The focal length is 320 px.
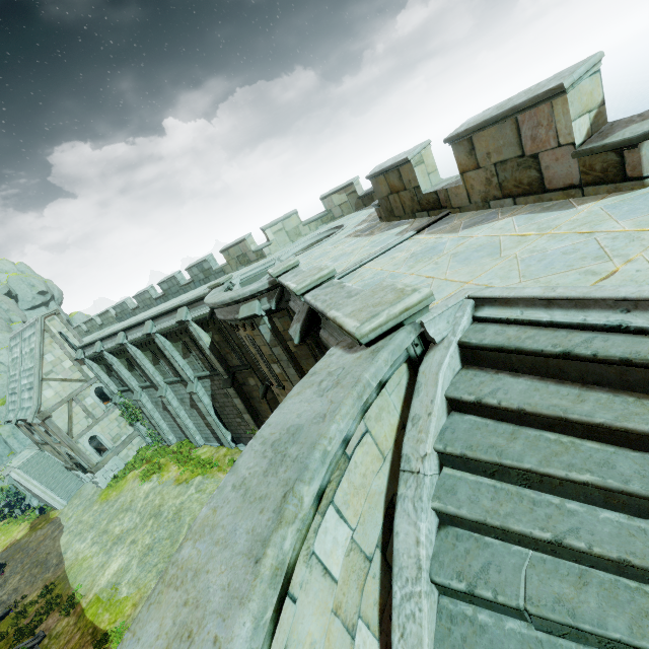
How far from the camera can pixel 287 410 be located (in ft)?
9.81

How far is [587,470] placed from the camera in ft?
7.30

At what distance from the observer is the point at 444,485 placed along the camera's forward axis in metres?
2.90

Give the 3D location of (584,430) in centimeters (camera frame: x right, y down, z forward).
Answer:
(188, 77, 235)

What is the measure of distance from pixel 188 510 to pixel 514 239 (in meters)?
20.7

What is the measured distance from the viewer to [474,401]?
290 cm

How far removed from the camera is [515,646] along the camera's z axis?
7.39 ft

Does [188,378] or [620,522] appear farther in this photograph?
[188,378]

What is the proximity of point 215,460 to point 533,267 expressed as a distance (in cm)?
2223

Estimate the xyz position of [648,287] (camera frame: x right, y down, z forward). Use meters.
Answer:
(2.25, -0.26, 2.25)

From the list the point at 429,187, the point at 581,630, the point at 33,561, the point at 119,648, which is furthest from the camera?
the point at 33,561

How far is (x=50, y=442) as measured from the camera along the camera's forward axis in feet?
87.2

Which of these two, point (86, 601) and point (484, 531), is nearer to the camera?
point (484, 531)

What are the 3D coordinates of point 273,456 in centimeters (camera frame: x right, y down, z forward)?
(-39, 102, 250)

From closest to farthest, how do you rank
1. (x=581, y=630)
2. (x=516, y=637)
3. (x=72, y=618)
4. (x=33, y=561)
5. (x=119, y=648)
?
1. (x=119, y=648)
2. (x=581, y=630)
3. (x=516, y=637)
4. (x=72, y=618)
5. (x=33, y=561)

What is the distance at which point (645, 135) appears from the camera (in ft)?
11.8

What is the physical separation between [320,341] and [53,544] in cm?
2815

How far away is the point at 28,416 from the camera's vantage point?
2298 centimetres

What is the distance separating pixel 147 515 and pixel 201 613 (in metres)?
22.9

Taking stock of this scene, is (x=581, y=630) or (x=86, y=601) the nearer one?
(x=581, y=630)

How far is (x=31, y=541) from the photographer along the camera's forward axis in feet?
78.3

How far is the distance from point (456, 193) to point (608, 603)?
6.44 m

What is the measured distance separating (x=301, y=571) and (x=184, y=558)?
0.75 m
